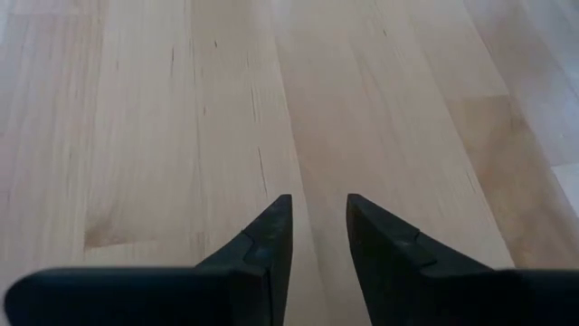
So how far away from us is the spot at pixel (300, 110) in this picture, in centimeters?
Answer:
16.0
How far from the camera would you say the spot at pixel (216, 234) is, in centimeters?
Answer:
12.9
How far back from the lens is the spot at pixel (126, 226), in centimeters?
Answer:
12.5
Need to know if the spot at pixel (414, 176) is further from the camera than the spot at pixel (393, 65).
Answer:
no
